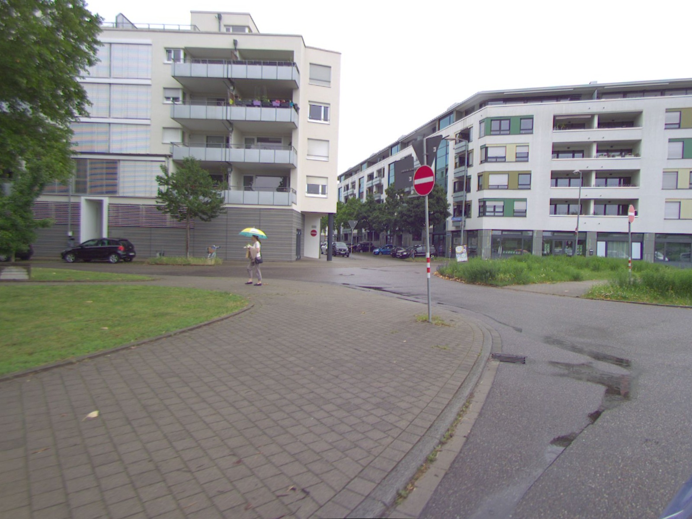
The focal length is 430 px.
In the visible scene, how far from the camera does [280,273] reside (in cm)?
2160

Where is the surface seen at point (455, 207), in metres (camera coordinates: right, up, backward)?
(13.40, 6.03, -51.59)

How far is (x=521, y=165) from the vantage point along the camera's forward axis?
4385cm

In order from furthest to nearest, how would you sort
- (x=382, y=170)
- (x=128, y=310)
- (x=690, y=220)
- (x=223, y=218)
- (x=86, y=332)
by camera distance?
(x=382, y=170), (x=690, y=220), (x=223, y=218), (x=128, y=310), (x=86, y=332)

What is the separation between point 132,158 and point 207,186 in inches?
263

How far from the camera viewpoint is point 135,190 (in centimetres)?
3023

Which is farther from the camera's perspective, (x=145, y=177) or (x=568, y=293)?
(x=145, y=177)

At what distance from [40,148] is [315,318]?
18125 millimetres

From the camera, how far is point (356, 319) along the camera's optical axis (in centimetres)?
826

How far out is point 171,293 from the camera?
33.7 feet

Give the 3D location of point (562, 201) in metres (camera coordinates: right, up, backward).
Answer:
(23.38, 6.02, -45.10)

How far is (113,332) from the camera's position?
613cm

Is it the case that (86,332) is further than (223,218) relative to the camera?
No

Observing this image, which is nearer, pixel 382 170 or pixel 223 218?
pixel 223 218

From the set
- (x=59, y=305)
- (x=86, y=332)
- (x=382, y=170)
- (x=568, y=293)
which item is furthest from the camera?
(x=382, y=170)

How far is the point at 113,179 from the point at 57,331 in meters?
28.0

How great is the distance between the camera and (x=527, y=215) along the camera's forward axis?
44.9m

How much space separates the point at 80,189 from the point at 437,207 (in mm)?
30960

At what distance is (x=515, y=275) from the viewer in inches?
684

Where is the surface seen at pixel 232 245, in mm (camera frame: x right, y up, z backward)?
(-7776, 932, -29891)

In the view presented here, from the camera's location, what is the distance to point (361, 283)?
16815mm

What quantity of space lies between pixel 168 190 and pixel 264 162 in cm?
681

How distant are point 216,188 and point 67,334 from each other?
22.8 m
